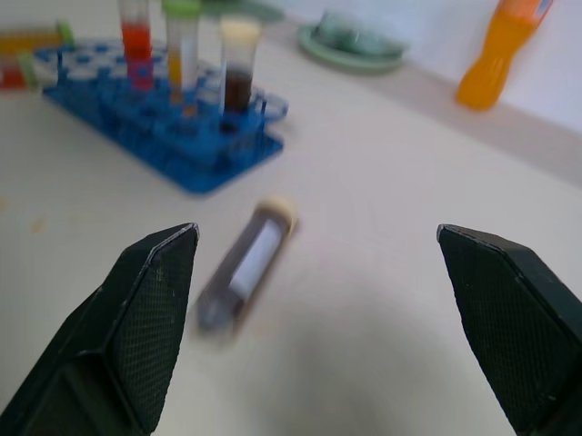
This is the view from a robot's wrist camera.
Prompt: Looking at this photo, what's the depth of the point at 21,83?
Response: approx. 37.5 centimetres

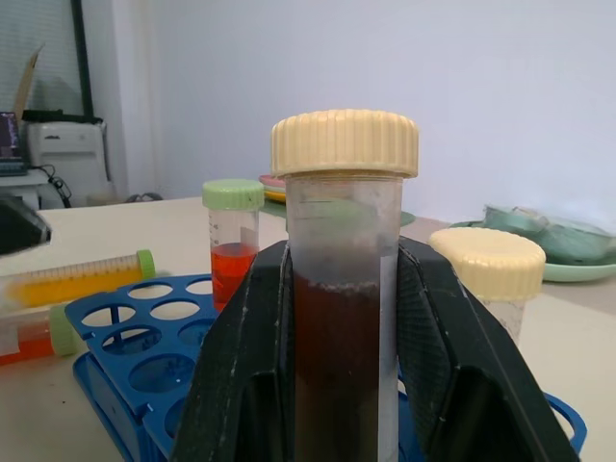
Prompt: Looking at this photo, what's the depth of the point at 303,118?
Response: approx. 7.1 centimetres

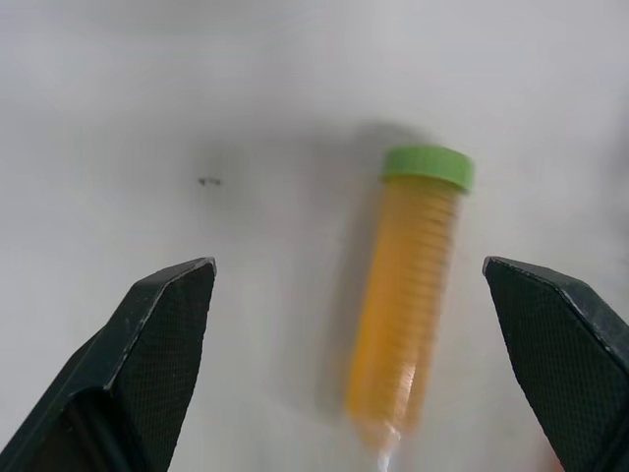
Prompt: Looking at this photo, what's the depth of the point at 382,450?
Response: approx. 15.3 centimetres

